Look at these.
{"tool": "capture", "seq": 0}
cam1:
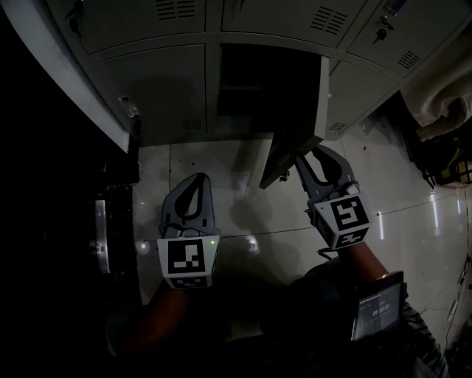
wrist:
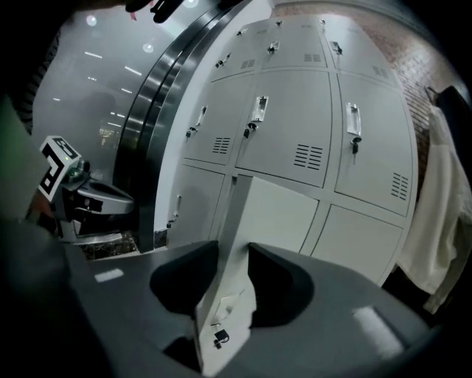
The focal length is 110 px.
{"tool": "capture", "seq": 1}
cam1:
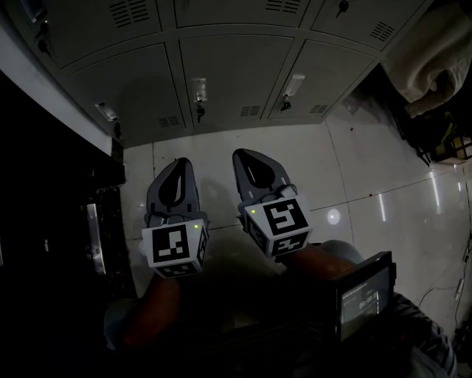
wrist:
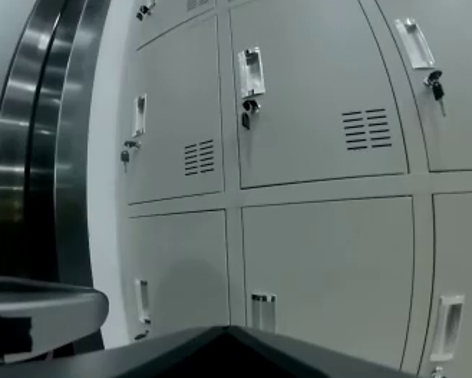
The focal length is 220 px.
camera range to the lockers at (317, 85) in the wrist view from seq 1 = 13 inches.
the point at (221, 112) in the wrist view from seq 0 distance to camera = 16 inches.
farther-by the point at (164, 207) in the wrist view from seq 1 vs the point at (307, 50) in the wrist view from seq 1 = 3 inches.
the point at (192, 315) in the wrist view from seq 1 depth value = 15 inches.
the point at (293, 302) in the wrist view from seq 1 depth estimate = 12 inches.
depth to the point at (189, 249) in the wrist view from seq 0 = 3 inches.
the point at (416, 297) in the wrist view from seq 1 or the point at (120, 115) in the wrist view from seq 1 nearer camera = The point at (416, 297) in the wrist view from seq 1.
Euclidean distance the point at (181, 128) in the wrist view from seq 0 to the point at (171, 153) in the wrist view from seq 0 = 5 inches.
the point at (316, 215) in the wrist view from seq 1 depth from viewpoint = 12 inches.
